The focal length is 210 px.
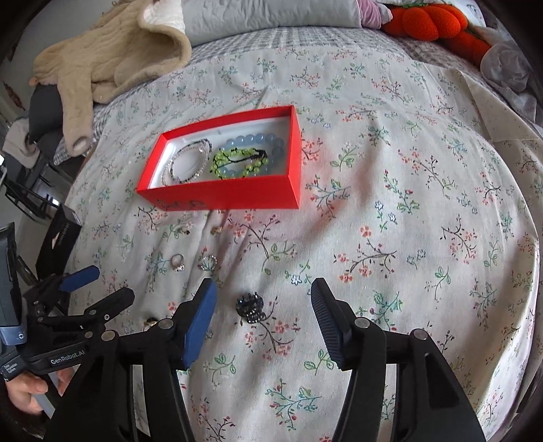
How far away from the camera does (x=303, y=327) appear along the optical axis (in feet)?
0.521

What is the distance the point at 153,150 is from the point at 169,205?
77 millimetres

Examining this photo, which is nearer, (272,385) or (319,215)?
(272,385)

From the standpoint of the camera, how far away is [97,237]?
0.880 ft

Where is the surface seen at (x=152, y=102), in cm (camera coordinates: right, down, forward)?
(-29.6, -33.3, 41.6)

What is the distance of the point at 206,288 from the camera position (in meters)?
0.104

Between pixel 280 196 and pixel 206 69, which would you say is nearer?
pixel 280 196

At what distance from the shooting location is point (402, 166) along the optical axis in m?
0.192

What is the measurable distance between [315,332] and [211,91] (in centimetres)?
46.2

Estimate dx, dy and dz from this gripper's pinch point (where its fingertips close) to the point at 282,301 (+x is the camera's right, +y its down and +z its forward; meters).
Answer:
(0.014, 0.025, 0.044)

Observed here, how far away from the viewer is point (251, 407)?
132mm

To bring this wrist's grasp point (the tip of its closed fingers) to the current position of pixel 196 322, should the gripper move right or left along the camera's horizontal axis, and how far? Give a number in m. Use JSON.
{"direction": "left", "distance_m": 0.031}

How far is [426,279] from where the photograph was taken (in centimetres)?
14.5

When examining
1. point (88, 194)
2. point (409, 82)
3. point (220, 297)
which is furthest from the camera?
point (88, 194)

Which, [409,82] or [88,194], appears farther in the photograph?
[88,194]

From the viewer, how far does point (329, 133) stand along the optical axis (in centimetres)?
23.1

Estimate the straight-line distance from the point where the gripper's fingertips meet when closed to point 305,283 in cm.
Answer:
5.7

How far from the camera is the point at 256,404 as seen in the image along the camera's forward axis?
133 mm

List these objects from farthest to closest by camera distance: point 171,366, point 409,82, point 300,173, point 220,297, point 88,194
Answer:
point 88,194
point 409,82
point 300,173
point 220,297
point 171,366

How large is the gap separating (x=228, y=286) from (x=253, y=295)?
0.029 metres

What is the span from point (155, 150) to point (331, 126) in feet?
0.752

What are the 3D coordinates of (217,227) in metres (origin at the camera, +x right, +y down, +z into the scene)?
(-0.054, -0.003, 0.228)

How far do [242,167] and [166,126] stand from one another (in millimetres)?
281

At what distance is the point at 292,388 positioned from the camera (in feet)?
0.445

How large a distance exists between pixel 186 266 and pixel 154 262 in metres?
0.049

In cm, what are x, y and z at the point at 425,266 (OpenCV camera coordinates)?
(14.8, 3.3, 15.0)

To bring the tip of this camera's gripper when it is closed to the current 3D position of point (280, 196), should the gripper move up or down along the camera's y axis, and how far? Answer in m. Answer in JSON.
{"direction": "up", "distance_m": 0.067}
